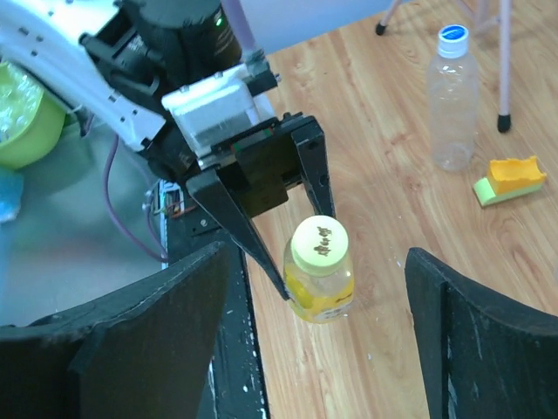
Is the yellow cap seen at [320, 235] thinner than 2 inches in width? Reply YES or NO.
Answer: YES.
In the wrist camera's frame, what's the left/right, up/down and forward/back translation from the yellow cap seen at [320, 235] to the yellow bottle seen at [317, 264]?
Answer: Left: 0.1 inches, down: 0.6 inches, back: 0.1 inches.
